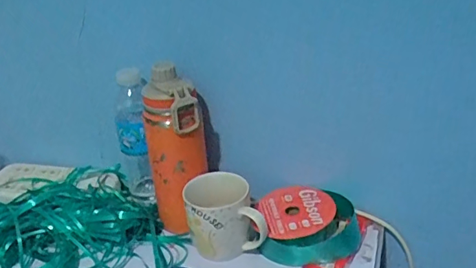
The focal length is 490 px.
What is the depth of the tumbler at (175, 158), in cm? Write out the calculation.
Opposite edges: (162, 62), (188, 232)
True size ≈ 23.0 cm
Apparent size = √((188 − 162)² + (232 − 62)²) = 172 px
Depth = focal length × true size ÷ apparent size = 490 × 23.0 ÷ 172 = 65.5 cm
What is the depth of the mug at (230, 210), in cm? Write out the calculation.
Opposite edges: (199, 175), (237, 257)
True size ≈ 11.7 cm
Apparent size = √((237 − 199)² + (257 − 175)²) = 90 px
Depth = focal length × true size ÷ apparent size = 490 × 11.7 ÷ 90 = 63.7 cm
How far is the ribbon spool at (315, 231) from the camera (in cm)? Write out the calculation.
Opposite edges: (258, 247), (360, 246)
True size ≈ 13.4 cm
Apparent size = √((360 − 258)² + (247 − 246)²) = 102 px
Depth = focal length × true size ÷ apparent size = 490 × 13.4 ÷ 102 = 64.4 cm
